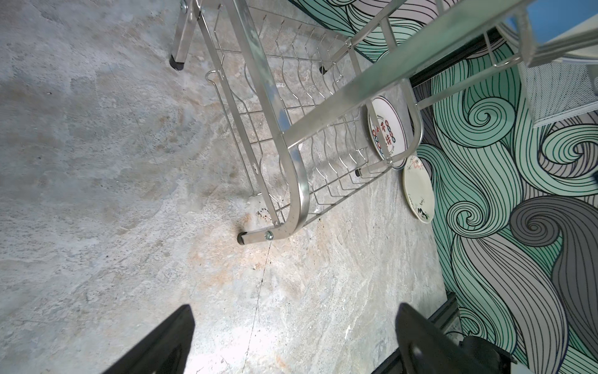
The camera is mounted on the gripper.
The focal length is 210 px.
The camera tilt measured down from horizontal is 48 degrees.
